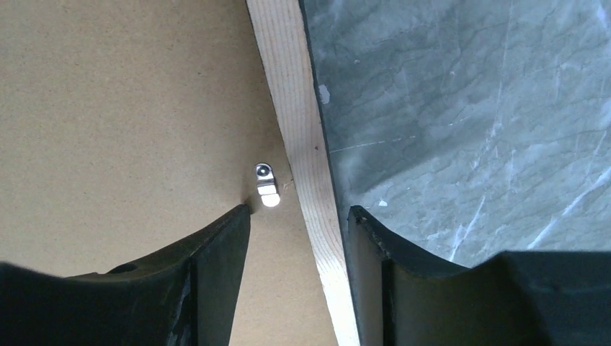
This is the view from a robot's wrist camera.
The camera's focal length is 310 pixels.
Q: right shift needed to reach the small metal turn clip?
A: nope
